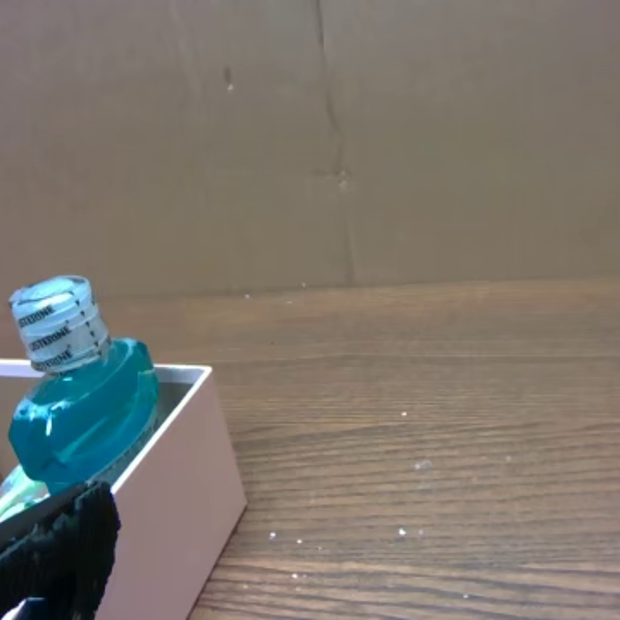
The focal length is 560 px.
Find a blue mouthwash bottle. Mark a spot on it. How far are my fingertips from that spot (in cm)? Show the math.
Where the fingertips would meet: pixel (372, 513), depth ≈ 9.5 cm
Blue mouthwash bottle: pixel (81, 421), depth ≈ 23.7 cm
Forward = object depth - fingertip depth = 23.7 - 9.5 = 14.2 cm
Right of the fingertips ≈ -12.5 cm
Down from the fingertips ≈ 1.4 cm
Straight-line distance = √(forward² + right² + down²) = √(14.2² + (-12.5)² + 1.4²) = 19.0 cm
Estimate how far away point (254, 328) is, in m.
0.575
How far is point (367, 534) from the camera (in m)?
0.325
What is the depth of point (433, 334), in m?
0.528
